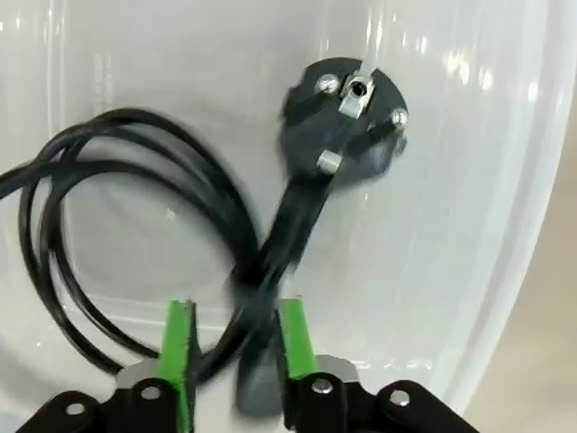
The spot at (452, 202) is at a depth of 9.5 inches.
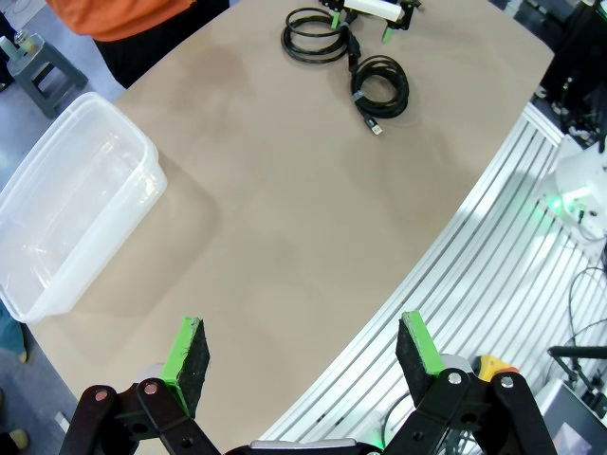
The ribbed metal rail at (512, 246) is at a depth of 24.8 inches.
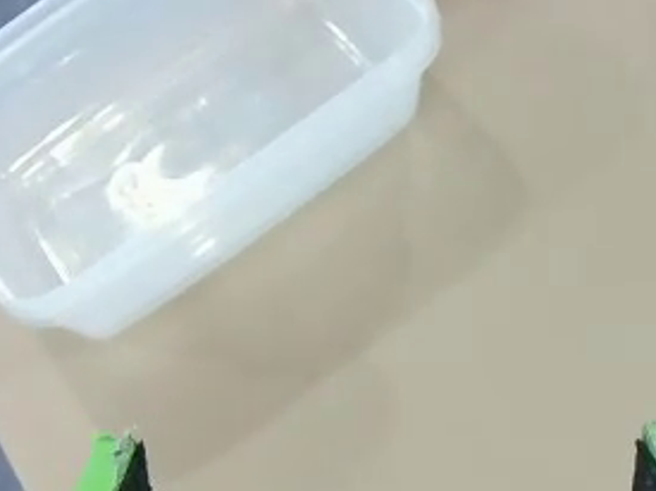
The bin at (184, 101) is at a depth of 25.6 inches.
